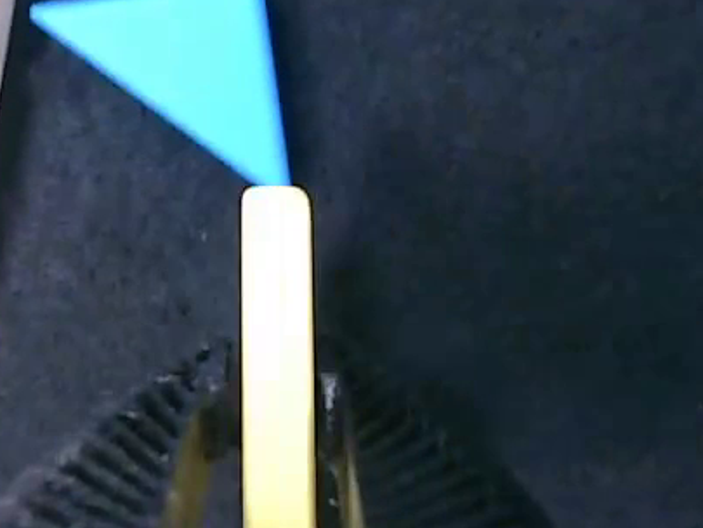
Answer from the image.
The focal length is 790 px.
<question>The spot at x=483, y=426 to the blue triangle at x=195, y=52, how far?</question>
<answer>I'd say 8.4 cm.</answer>
<question>Which of the spot at x=483, y=426 and the spot at x=45, y=110 is the camera farther from?</question>
<answer>The spot at x=483, y=426 is the more distant one.</answer>
<question>How far are the spot at x=136, y=285 and the spot at x=21, y=250 from each other?</question>
<answer>Straight line: 2.1 cm.</answer>
<question>Is it the spot at x=624, y=508 or the blue triangle at x=195, y=52 that's closer to the camera?</question>
<answer>the blue triangle at x=195, y=52</answer>
<question>Say the depth of the spot at x=136, y=285.</question>
<answer>Close to 13.7 cm.</answer>
<question>Please report the distance between the lens and the spot at x=552, y=381.</question>
<answer>Estimated at 14.6 cm.</answer>
